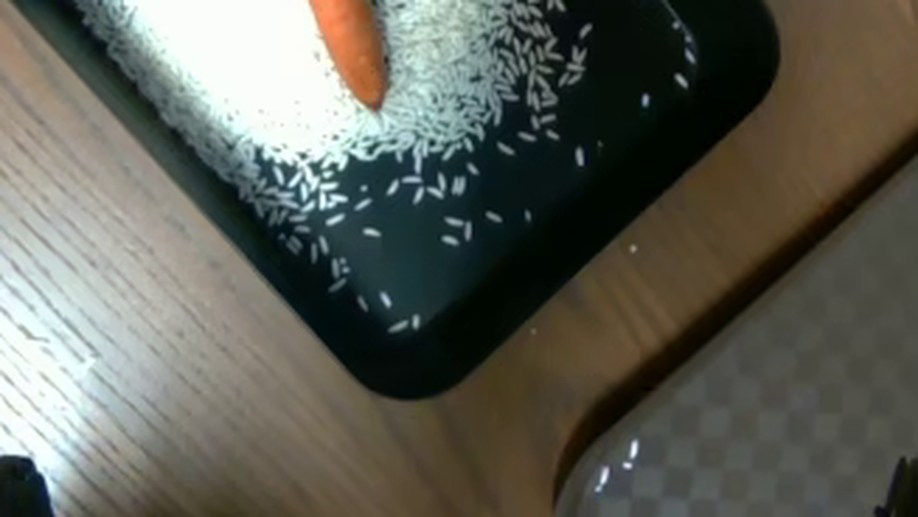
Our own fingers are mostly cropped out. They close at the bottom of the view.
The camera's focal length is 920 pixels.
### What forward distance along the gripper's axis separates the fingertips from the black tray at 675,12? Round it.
26 centimeters

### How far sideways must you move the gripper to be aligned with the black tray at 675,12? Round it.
right by 8 centimeters

